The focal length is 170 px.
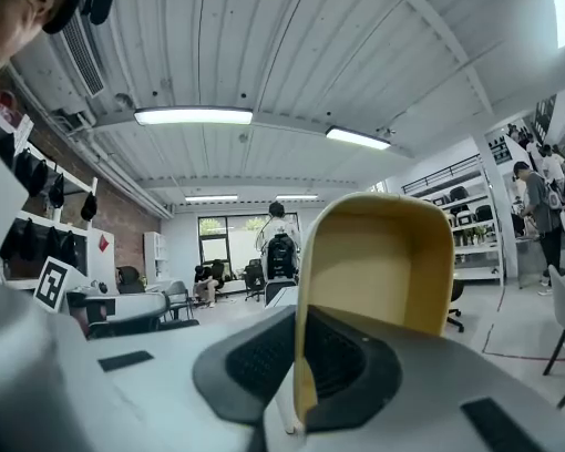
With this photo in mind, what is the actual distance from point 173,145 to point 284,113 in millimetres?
1843

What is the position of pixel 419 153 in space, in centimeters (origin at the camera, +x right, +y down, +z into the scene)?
(311.1, -167.7, 292.2)

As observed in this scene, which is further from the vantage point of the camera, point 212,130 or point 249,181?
point 249,181

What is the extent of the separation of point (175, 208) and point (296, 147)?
434.1cm

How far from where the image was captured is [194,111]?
4.566 ft

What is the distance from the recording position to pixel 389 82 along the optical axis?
4.708 ft

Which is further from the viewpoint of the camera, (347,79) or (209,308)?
(209,308)

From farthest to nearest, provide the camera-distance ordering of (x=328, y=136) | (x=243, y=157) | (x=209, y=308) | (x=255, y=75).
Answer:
(x=209, y=308) > (x=243, y=157) > (x=328, y=136) > (x=255, y=75)

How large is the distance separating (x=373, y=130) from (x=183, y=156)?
3.416 metres

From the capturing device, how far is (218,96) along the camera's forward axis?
164.7cm

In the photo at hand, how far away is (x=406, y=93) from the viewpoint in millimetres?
1549

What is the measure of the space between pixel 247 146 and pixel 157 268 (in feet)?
12.276

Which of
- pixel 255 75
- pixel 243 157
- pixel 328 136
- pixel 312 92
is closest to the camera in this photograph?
pixel 255 75

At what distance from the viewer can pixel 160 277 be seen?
3.835 m

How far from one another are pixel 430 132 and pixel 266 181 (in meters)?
3.769

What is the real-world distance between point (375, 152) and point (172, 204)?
5810 millimetres

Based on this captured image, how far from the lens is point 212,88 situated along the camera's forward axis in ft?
4.944

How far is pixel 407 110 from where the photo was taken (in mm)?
1590

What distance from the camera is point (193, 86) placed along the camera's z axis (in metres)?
1.438

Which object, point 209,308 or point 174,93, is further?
point 209,308

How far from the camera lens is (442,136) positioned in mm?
2283

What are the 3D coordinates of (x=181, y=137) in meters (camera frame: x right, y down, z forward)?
(-1.585, -1.331, 2.225)

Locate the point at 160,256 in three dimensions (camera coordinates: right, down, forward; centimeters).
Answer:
(-316.2, 78.8, 385.3)
